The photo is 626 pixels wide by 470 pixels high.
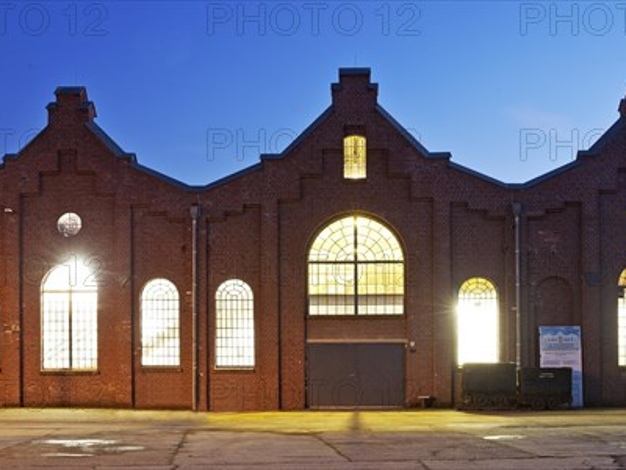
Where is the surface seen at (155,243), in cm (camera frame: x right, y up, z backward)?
(-513, -28, -3728)

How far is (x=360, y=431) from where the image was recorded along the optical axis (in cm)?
2783

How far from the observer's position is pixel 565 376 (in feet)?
116

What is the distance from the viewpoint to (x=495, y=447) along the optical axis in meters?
23.7

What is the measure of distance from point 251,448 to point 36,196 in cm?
1689

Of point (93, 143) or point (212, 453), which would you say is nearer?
point (212, 453)

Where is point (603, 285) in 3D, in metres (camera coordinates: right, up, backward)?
(9.44, -1.66, -36.55)

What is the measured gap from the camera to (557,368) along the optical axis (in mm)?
35461

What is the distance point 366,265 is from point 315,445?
1294cm

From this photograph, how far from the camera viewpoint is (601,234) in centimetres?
3680

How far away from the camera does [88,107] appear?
38.0 metres

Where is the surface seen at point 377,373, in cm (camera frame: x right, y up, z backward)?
(210, -447, -3657)

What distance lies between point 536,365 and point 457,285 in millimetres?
3618

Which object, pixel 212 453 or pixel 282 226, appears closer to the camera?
pixel 212 453

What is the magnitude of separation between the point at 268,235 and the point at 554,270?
30.9ft

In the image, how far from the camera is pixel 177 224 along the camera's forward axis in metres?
37.3

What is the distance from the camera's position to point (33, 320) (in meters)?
37.3

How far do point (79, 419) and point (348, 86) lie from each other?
13.4 meters

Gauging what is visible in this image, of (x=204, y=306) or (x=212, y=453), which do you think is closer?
(x=212, y=453)

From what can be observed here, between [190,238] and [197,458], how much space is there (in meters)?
15.4

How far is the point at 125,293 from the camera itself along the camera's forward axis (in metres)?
37.0
